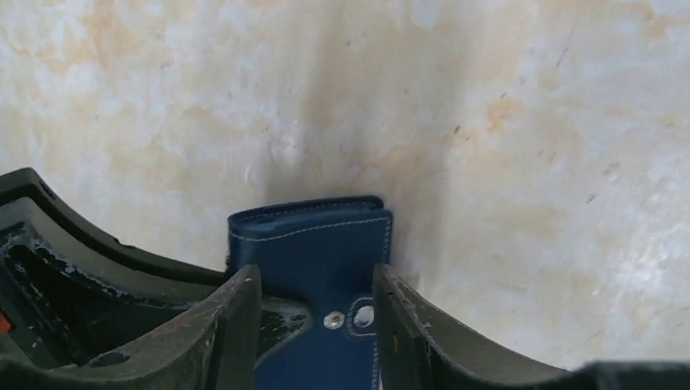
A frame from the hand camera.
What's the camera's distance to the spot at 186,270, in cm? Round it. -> Looks like 17 cm.
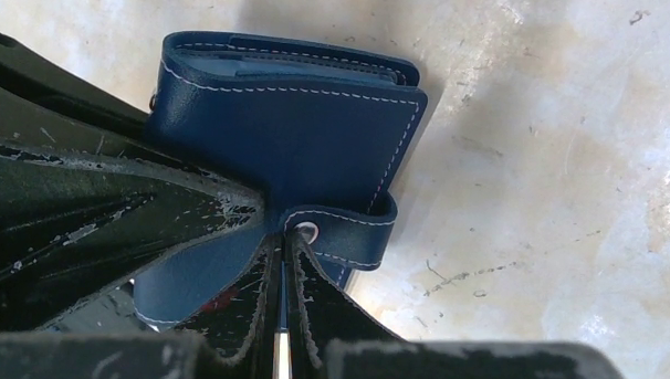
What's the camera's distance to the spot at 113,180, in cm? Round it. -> Looks like 11 cm.
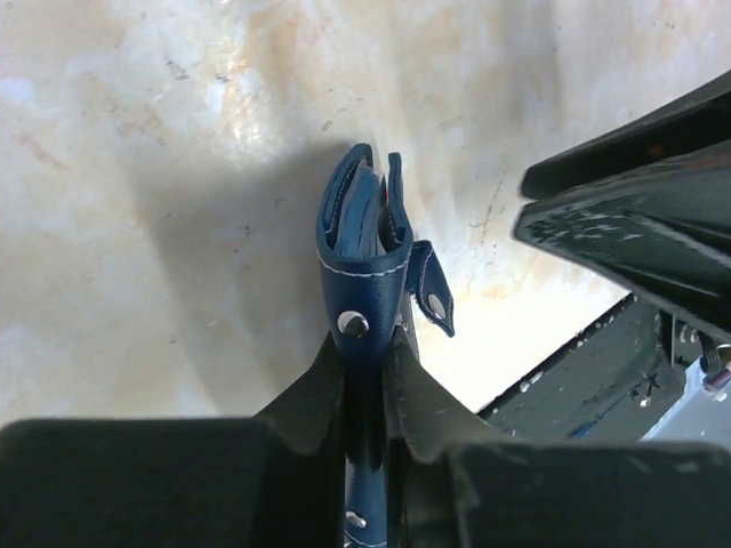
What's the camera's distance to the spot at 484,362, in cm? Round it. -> Looks like 23 cm.
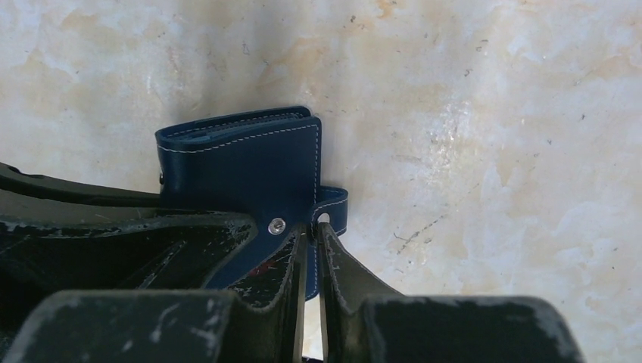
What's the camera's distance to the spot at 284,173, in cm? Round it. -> Looks like 15 cm.
